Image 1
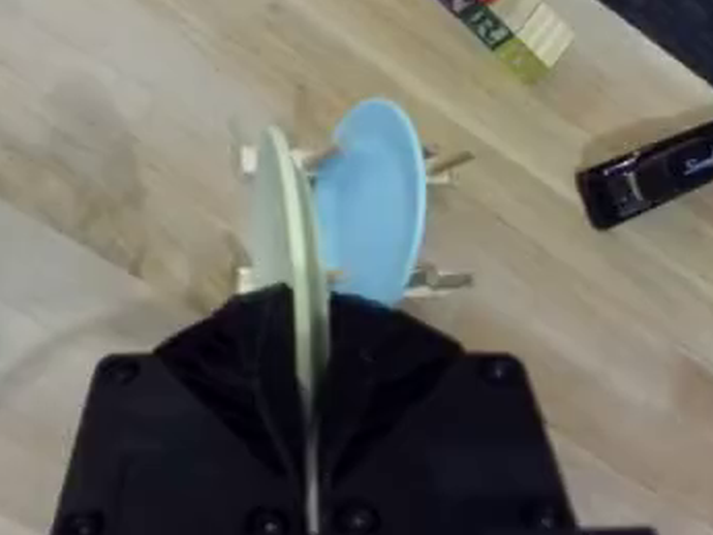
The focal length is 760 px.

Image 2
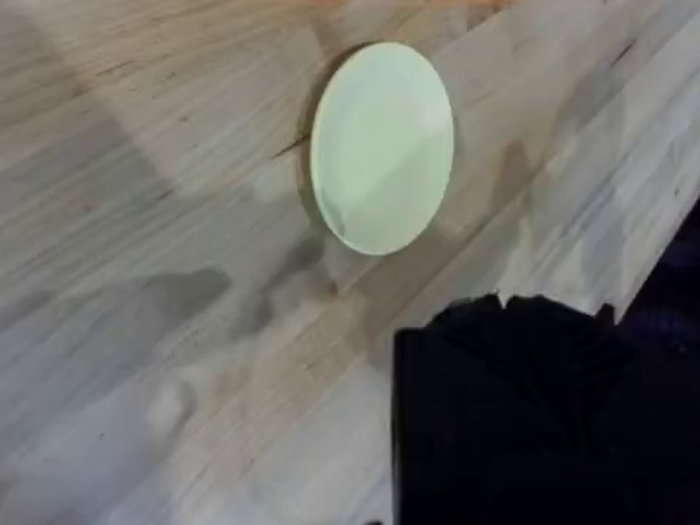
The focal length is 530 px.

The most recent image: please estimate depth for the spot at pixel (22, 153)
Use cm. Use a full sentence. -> The spot at pixel (22, 153) appears at a camera distance of 18.5 centimetres.
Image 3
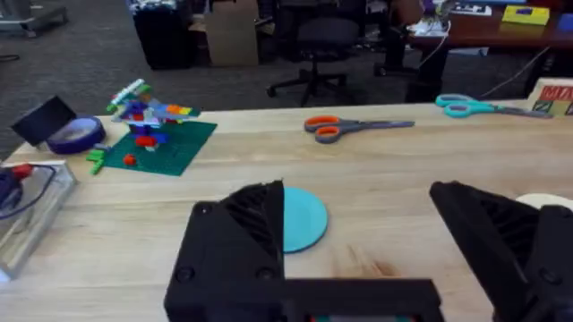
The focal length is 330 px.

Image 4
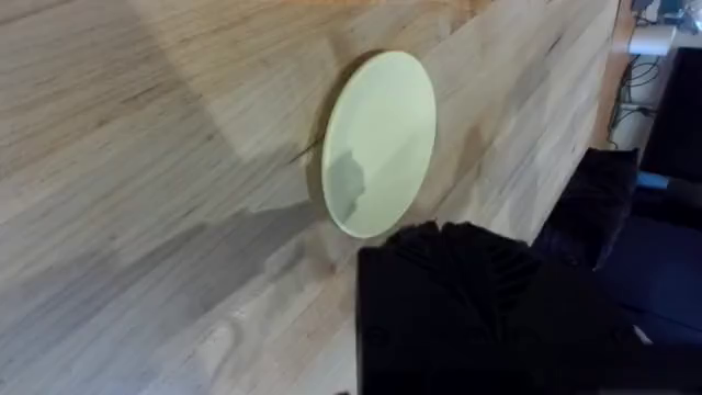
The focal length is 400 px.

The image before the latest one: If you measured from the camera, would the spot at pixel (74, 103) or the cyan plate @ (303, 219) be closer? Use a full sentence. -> Of the spot at pixel (74, 103) and the cyan plate @ (303, 219), the one in front from the camera's view is the cyan plate @ (303, 219).
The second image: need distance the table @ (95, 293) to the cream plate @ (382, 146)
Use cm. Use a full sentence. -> The table @ (95, 293) and the cream plate @ (382, 146) sit about 16.5 centimetres from each other.
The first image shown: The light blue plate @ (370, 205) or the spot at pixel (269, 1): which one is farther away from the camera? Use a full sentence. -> Comparing the light blue plate @ (370, 205) with the spot at pixel (269, 1), the object at greater depth is the spot at pixel (269, 1).
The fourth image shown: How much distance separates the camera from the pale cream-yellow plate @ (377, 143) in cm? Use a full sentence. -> Relative to the camera, the pale cream-yellow plate @ (377, 143) sits at a depth of 24.9 centimetres.
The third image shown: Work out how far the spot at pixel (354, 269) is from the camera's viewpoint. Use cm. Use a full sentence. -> The camera is separated from the spot at pixel (354, 269) by 38.6 centimetres.
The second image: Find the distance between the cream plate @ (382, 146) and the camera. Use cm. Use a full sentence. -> The z-distance from the camera to the cream plate @ (382, 146) is 29.8 centimetres.
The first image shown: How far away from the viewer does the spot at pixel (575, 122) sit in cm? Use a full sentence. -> Along the camera's viewing axis, the spot at pixel (575, 122) is 50.7 centimetres out.
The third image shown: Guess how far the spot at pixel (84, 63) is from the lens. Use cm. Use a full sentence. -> The camera sees the spot at pixel (84, 63) at a depth of 347.8 centimetres.
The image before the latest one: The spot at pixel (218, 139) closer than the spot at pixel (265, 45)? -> Yes
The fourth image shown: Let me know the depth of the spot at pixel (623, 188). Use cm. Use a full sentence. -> From where the picture was taken, the spot at pixel (623, 188) is about 115.3 centimetres away.
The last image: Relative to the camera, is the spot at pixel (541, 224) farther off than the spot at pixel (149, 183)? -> Yes
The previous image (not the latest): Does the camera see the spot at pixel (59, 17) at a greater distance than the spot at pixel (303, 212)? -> Yes
